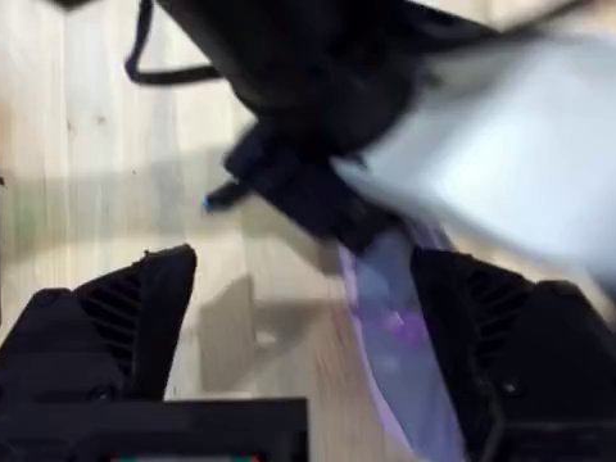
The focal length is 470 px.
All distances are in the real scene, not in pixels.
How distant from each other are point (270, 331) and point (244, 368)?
3.4 cm

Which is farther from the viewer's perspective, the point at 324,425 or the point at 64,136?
the point at 64,136

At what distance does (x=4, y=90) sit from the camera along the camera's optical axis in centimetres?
39.0

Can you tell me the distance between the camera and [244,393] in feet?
1.185

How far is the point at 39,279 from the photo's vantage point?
371 millimetres

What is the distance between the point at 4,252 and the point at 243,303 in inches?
7.78

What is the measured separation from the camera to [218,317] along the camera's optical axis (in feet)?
1.208

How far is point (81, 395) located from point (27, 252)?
12.48 inches

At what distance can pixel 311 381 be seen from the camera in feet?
1.191

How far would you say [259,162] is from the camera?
199 mm

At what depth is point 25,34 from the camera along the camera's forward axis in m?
0.396

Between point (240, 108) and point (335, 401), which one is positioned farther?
point (240, 108)

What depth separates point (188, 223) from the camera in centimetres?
37.7

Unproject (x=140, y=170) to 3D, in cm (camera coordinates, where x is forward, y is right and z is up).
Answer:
(38.2, -13.7, 5.0)

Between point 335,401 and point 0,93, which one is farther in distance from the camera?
point 0,93

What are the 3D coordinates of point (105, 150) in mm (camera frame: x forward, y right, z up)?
(384, -167, 66)

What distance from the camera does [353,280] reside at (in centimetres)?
36.4

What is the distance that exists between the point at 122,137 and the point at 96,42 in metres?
0.088

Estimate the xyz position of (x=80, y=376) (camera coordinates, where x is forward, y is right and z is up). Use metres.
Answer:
(0.113, -0.055, -0.035)

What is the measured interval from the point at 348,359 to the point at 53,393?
0.278 metres
